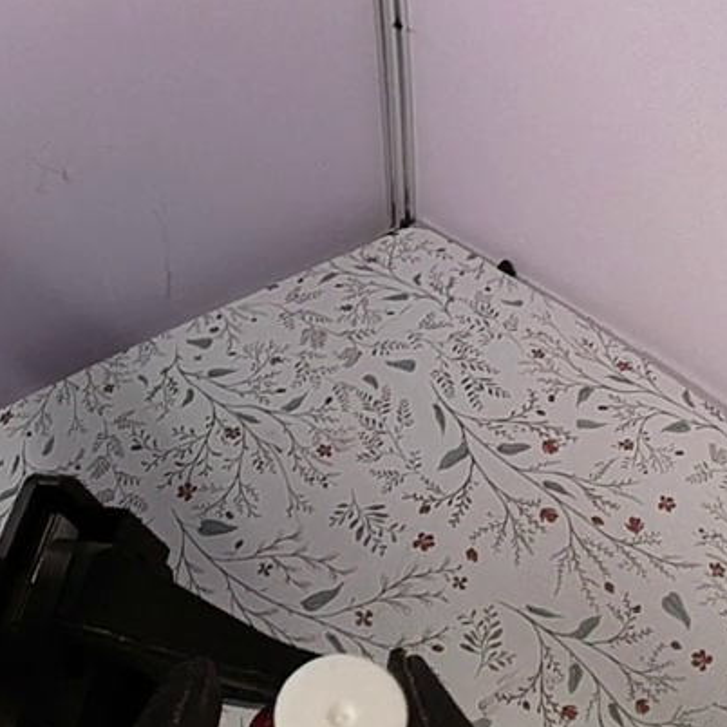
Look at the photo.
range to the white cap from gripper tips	3.4 cm.
